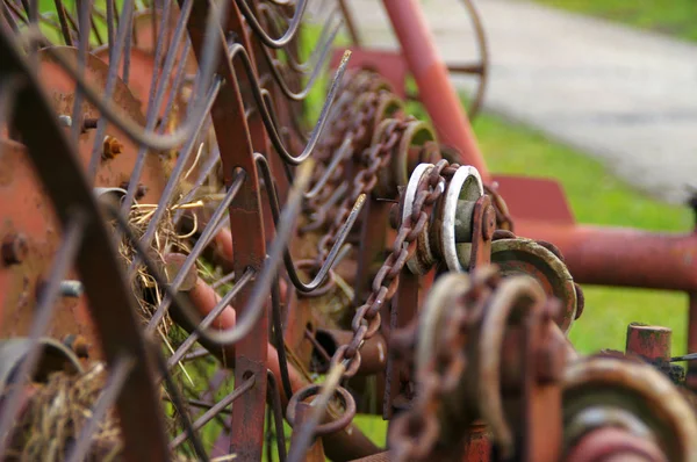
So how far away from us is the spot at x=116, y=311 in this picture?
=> 134.2 cm
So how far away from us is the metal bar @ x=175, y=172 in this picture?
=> 177.5 cm
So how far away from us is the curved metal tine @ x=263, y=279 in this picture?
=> 150.0 cm
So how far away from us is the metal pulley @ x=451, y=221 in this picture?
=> 172.4 cm
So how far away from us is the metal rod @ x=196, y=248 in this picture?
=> 180.5 cm
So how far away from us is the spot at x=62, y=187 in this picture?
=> 130.2 cm
